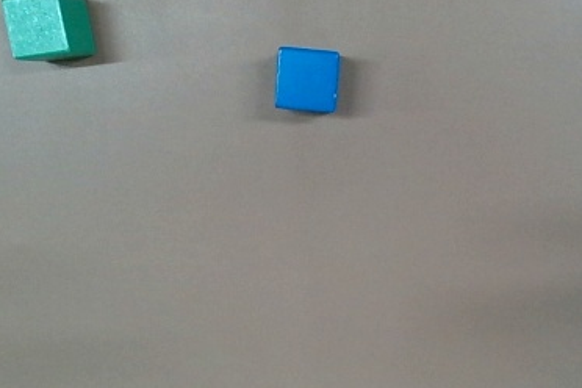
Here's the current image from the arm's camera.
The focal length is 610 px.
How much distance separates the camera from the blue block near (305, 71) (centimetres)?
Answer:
~49 centimeters
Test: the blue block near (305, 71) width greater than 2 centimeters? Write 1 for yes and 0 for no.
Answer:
1
